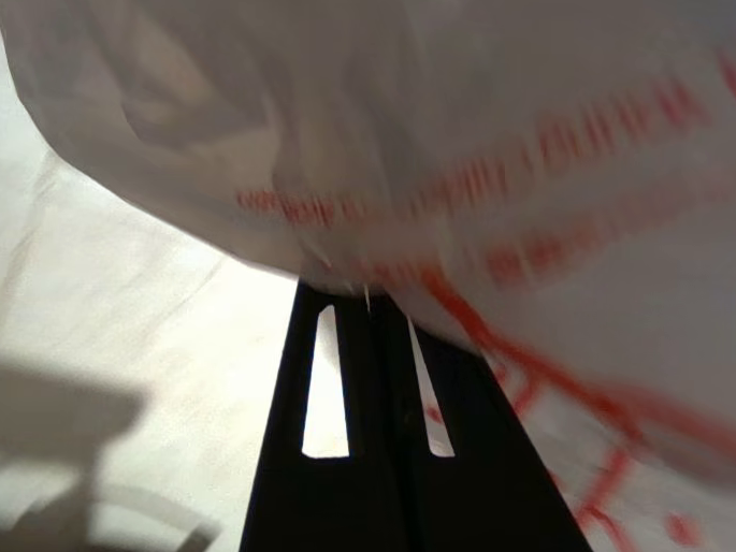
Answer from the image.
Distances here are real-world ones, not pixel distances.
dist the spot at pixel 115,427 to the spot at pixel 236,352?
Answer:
105mm
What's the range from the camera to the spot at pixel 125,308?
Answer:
439mm
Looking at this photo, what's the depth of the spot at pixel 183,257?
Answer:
430mm
